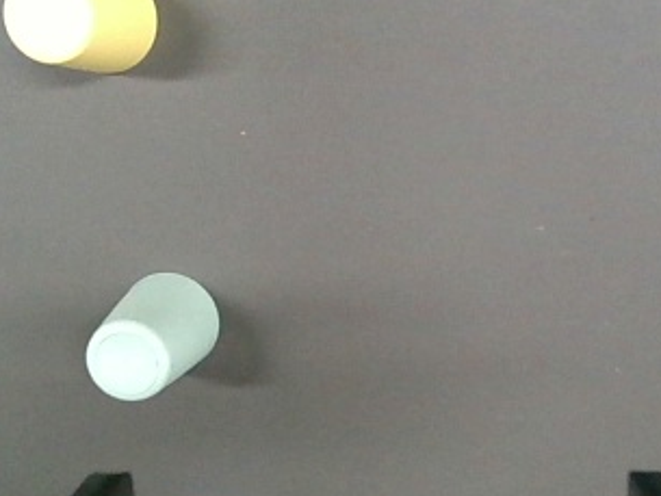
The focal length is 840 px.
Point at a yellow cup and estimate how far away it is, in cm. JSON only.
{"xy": [83, 18], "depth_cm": 50.7}
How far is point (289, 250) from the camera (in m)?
0.616
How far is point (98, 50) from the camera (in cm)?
53.3
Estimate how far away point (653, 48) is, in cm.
57.5
